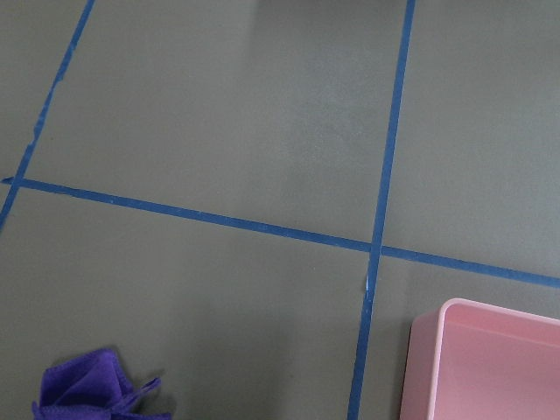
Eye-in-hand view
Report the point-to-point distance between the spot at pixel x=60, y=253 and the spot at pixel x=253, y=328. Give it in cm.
22.1 centimetres
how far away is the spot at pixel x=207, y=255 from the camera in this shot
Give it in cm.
42.9 centimetres
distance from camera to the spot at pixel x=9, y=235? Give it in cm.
43.8 centimetres
